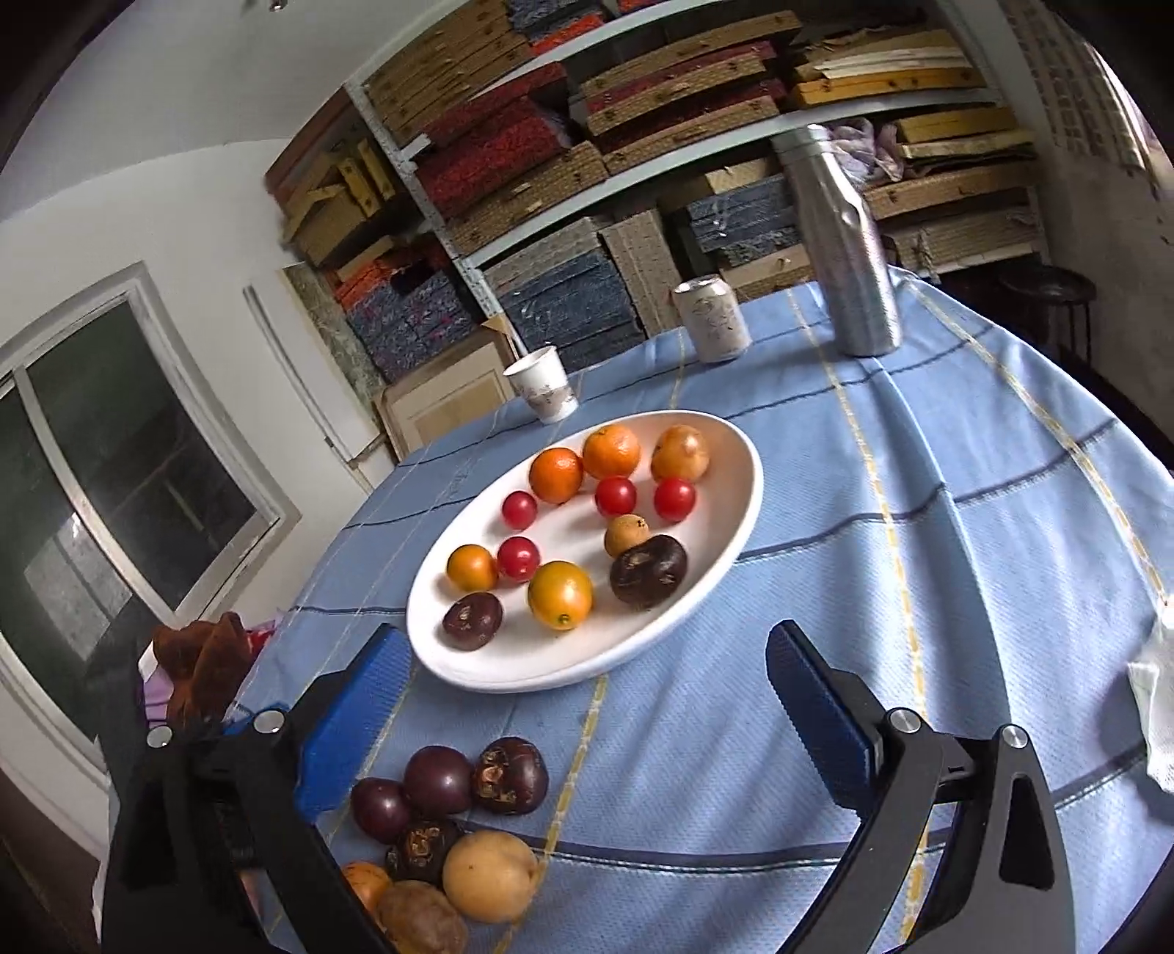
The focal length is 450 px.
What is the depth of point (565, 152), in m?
0.990
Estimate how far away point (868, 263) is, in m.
0.286
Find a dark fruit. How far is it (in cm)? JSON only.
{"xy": [511, 780], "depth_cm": 17.2}
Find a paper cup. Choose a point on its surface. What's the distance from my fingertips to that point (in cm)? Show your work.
Where the fingertips would meet: pixel (593, 625), depth ≈ 12.9 cm
Paper cup: pixel (540, 379), depth ≈ 53.5 cm
Forward = object depth - fingertip depth = 53.5 - 12.9 = 40.6 cm
Right of the fingertips ≈ -6.1 cm
Down from the fingertips ≈ -18.4 cm
Straight-line distance = √(forward² + right² + down²) = √(40.6² + (-6.1)² + (-18.4)²) = 45.0 cm
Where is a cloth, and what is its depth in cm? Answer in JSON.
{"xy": [943, 538], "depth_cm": 16.8}
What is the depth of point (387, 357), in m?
1.619
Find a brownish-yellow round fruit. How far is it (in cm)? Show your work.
Pixel: (629, 531)
Edges: (604, 543), (645, 521)
Size in the image = √((645 - 604)² + (543 - 521)²) = 47 px
Real size ≈ 2.7 cm
Distance from the camera = focal length × real size / size in the image = 450 × 2.7 / 47 = 25.9 cm
